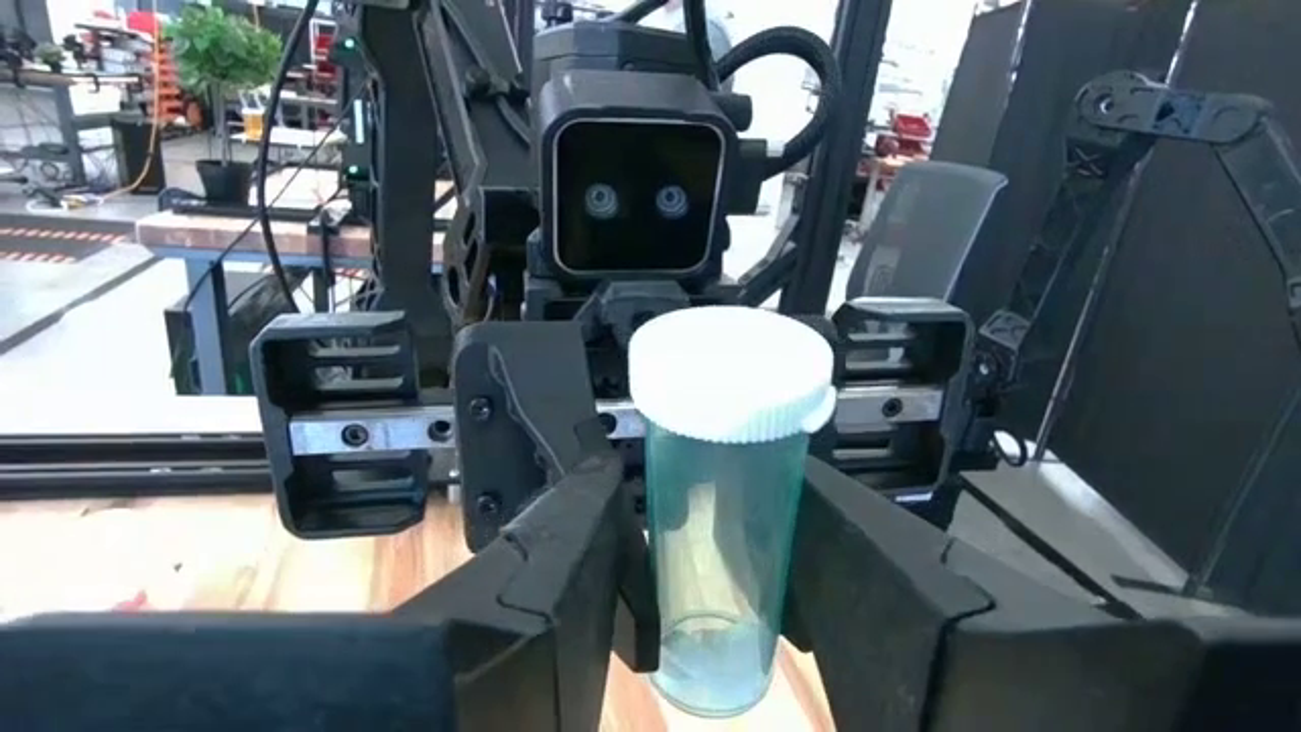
the white cap at 728,364 depth value ... 9.2 cm
estimated width of the white cap at 728,364 ... 2.8 cm
